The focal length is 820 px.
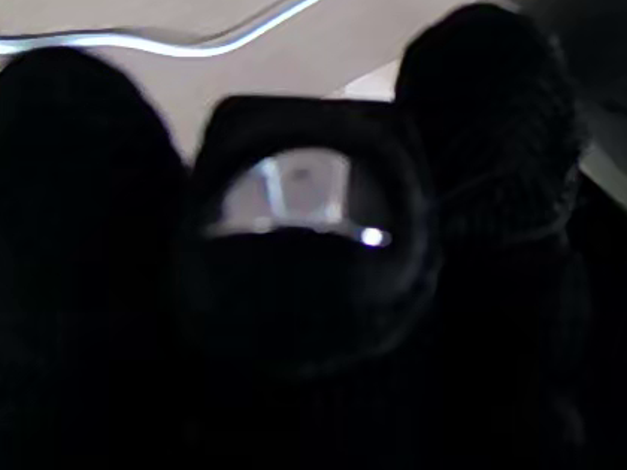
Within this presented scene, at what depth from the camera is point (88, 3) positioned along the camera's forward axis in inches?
9.35

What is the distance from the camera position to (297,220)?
60 millimetres

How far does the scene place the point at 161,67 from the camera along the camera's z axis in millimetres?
333

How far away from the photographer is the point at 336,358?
6.2 centimetres

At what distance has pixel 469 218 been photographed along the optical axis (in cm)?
7.0
